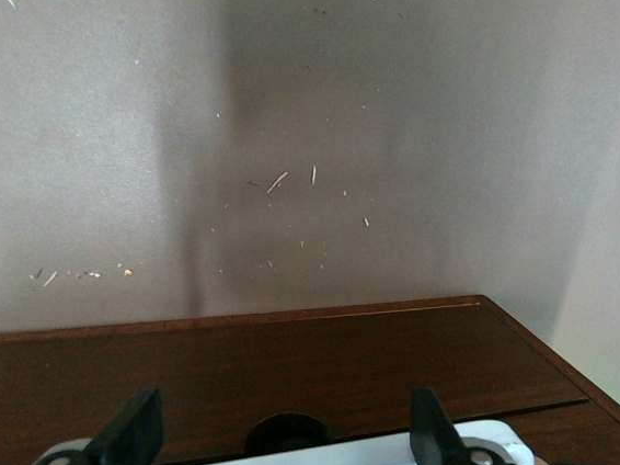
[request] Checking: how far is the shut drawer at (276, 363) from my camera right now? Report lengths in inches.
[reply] 9.6 inches.
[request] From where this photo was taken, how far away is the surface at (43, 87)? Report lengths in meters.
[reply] 0.211 meters.
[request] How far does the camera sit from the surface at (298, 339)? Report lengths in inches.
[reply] 10.4 inches.
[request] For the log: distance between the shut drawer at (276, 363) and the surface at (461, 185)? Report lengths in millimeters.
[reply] 167 millimeters.
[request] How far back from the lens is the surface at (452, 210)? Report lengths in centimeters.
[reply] 29.1 centimeters.
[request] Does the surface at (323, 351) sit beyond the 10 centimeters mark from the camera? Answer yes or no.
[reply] Yes.
